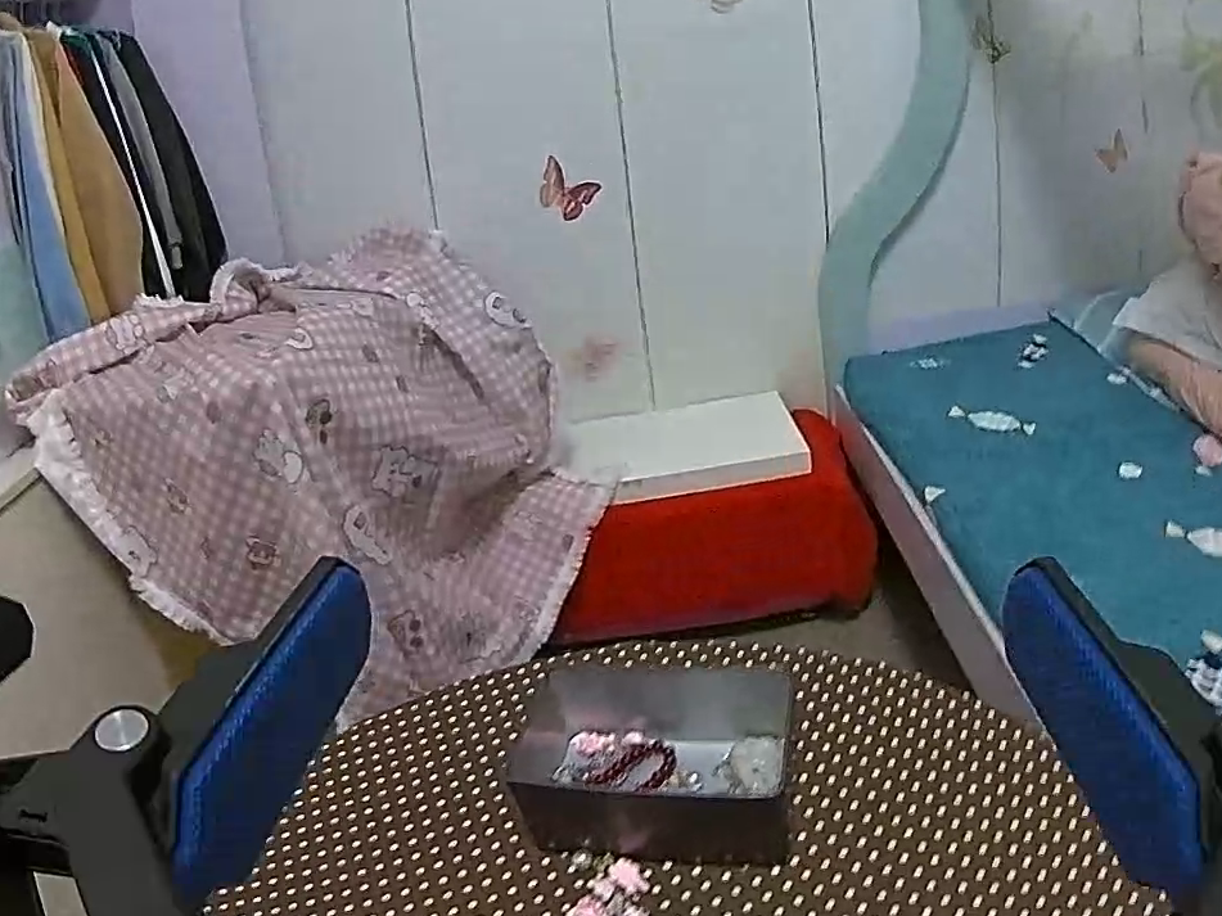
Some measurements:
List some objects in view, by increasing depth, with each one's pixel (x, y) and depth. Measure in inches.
- gray metal box: [699, 711], 16.9 in
- pink plaid blanket: [380, 407], 40.2 in
- red fabric stool: [729, 555], 56.6 in
- white flat box: [712, 445], 59.7 in

